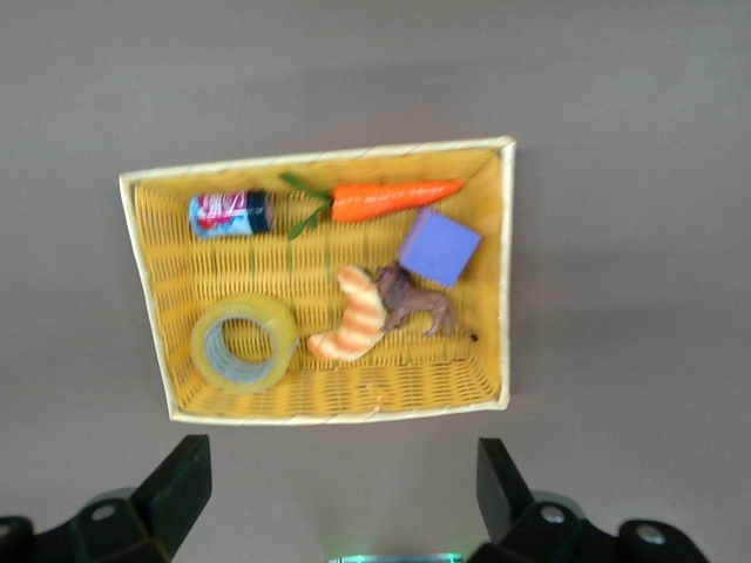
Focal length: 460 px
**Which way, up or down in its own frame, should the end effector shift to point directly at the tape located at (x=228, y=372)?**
down

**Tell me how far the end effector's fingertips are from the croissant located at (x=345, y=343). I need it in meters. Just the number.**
0.354

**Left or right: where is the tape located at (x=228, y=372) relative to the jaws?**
left

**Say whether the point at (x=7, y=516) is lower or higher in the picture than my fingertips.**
lower

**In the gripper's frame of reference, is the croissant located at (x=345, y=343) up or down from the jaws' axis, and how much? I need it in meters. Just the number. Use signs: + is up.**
-0.049

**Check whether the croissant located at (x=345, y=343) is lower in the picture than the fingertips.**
no

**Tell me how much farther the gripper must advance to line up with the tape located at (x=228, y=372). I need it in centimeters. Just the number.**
35.6

